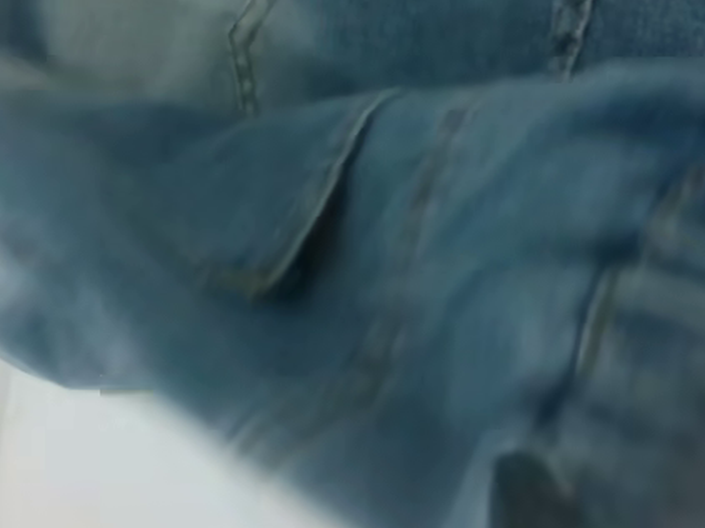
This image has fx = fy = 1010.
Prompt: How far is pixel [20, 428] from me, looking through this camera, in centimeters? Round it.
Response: 47 centimeters

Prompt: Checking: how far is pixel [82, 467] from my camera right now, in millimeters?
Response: 440 millimeters

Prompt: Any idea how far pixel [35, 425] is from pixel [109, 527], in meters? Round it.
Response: 0.07 meters

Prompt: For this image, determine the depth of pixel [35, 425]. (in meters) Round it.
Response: 0.46 meters

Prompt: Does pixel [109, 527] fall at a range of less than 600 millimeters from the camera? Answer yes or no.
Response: yes

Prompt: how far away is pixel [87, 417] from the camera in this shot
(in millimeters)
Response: 434 millimeters

